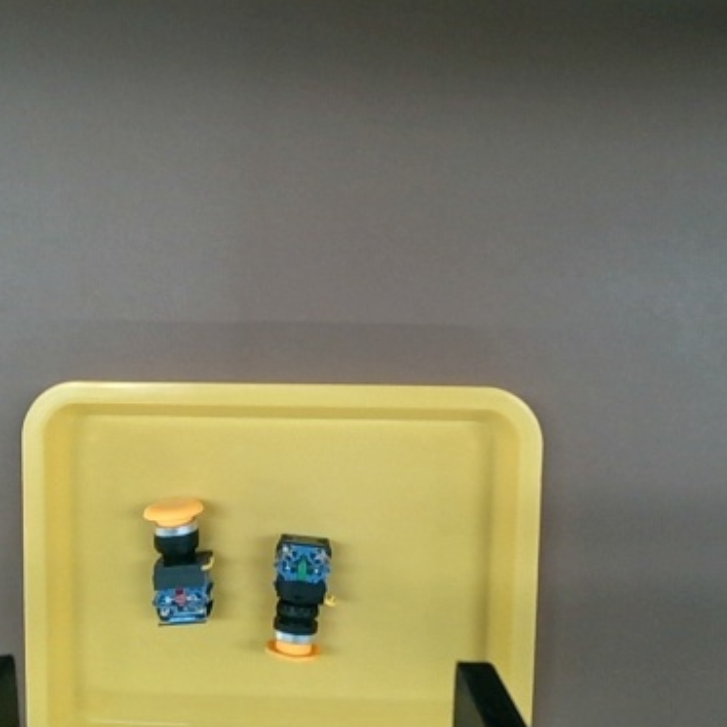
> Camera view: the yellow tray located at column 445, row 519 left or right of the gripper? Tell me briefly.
From what I can see, right.
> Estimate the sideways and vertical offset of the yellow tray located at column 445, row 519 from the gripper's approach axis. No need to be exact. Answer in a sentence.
Move 12 cm right and 6 cm down.
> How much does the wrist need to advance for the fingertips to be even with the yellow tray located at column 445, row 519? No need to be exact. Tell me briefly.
Something like 34 cm.
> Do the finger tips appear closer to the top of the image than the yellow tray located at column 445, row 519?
No.
